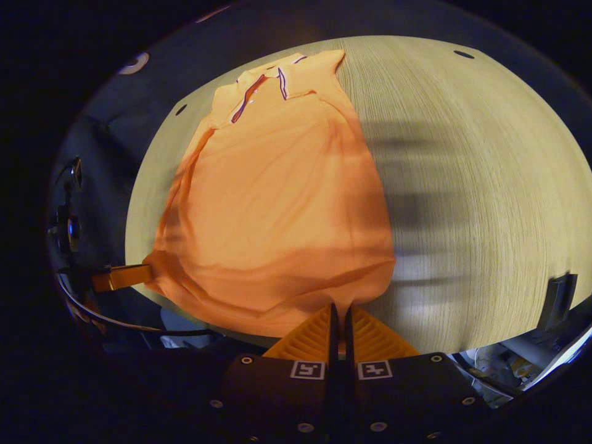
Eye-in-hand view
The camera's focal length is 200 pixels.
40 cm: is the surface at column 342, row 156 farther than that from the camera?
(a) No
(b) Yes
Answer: a
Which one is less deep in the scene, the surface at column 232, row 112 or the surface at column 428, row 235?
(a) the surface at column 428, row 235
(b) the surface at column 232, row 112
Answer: a
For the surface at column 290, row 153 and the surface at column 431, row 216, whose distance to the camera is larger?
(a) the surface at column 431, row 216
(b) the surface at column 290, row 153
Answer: b
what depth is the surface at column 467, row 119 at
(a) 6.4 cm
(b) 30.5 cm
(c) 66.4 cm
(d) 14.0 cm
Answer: d
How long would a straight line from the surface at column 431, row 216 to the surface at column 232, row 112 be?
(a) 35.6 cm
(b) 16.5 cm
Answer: a
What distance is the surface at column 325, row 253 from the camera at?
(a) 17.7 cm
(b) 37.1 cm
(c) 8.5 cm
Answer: a
